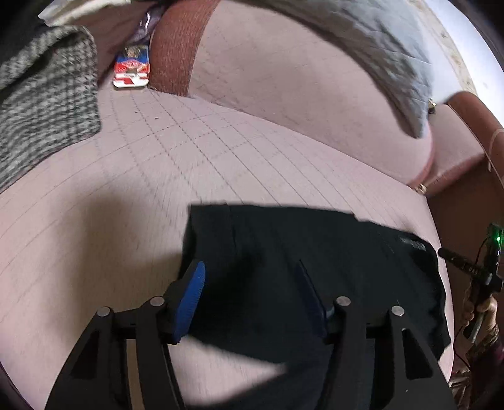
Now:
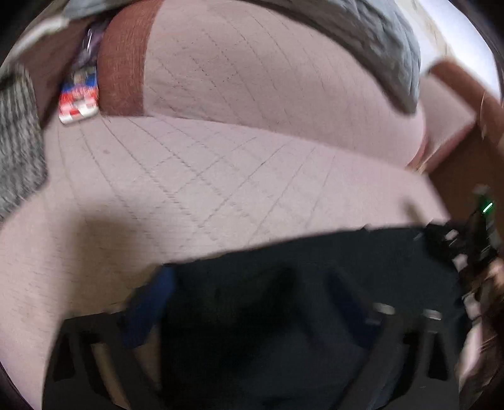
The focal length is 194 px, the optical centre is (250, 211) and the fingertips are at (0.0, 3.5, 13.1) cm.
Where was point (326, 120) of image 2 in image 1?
[338, 128]
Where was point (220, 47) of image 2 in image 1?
[260, 52]
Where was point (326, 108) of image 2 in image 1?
[339, 117]
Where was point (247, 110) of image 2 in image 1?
[272, 107]
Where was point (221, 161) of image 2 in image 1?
[248, 143]
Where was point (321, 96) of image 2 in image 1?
[337, 106]
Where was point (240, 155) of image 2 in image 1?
[263, 142]
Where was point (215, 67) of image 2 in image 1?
[253, 68]
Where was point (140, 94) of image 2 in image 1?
[187, 78]
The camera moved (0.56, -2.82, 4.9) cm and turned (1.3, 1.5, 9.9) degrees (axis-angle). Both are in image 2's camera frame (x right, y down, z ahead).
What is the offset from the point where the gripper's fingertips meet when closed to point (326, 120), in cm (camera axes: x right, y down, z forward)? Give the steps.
Same point in image 1: (338, 128)
Lens distortion: too large to triangulate
Estimated depth ≈ 27.1 cm
Right of the camera ≈ 12.4 cm
Down from the camera ≈ -14.6 cm
From the fingertips = (right, down, depth) − fingertips = (12.4, -14.6, 27.1) − (0.0, 3.5, 13.1) = (12.4, -18.1, 14.0) cm
Between the fingers? no
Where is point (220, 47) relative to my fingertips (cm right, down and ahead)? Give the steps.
Same point in image 1: (260, 52)
Lens distortion: too large to triangulate
Estimated depth ≈ 17.1 cm
Right of the camera ≈ -3.6 cm
Down from the camera ≈ -20.1 cm
From the fingertips = (right, down, depth) − fingertips = (-3.6, -20.1, 17.1) − (0.0, 3.5, 13.1) = (-3.6, -23.6, 4.0) cm
Between the fingers? no
